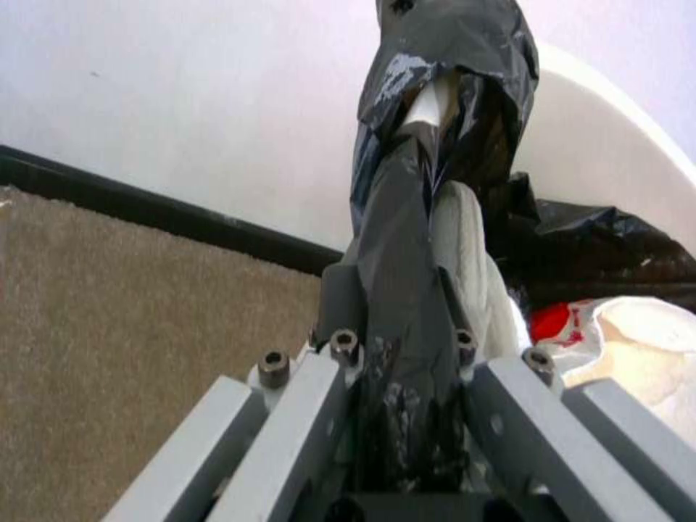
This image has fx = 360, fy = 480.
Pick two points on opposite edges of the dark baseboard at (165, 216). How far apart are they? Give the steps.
True size ≈ 3.7 cm
Edge pixels: (162, 229), (171, 198)
Apparent size = sqrt((171 - 162)^2 + (229 - 198)^2) = 32 px
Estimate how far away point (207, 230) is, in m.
0.440
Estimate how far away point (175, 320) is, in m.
0.408
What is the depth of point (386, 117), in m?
0.121
